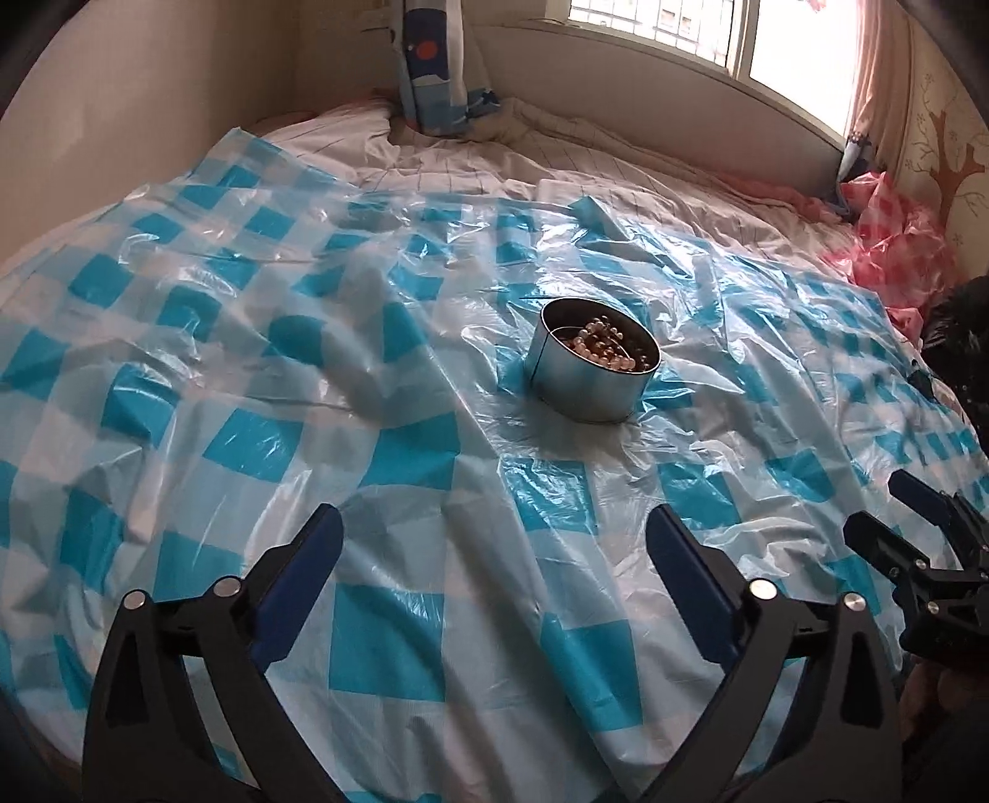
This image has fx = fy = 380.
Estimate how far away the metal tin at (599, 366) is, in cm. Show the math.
Physical size: about 8.7 cm
Edge pixels: (534, 334), (644, 389)
Apparent size = sqrt((644 - 534)^2 + (389 - 334)^2) = 123 px
Distance = focal length * physical size / apparent size = 380 * 8.7 / 123 = 26.9 cm
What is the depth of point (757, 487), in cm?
23.2
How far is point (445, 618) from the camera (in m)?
0.152
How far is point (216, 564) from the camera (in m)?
0.141
